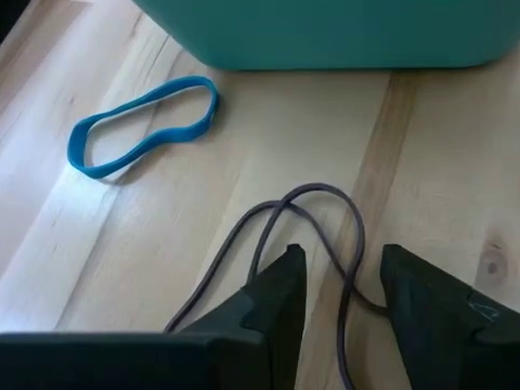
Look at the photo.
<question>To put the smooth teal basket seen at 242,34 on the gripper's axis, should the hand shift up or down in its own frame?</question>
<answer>up</answer>
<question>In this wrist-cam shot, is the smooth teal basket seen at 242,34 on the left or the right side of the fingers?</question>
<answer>left</answer>
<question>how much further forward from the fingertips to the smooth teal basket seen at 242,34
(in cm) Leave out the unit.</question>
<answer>3.3</answer>
